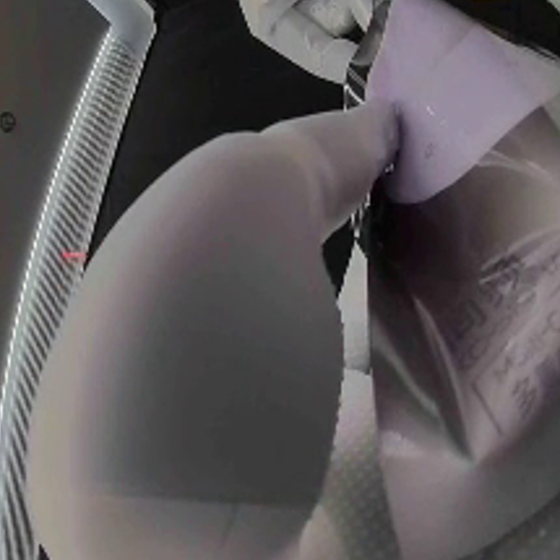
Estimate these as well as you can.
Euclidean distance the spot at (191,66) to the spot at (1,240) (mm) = 862
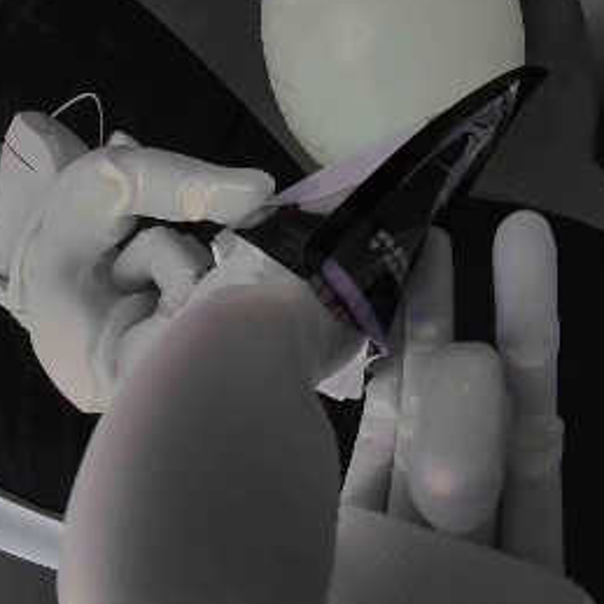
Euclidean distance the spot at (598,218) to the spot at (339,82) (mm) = 273
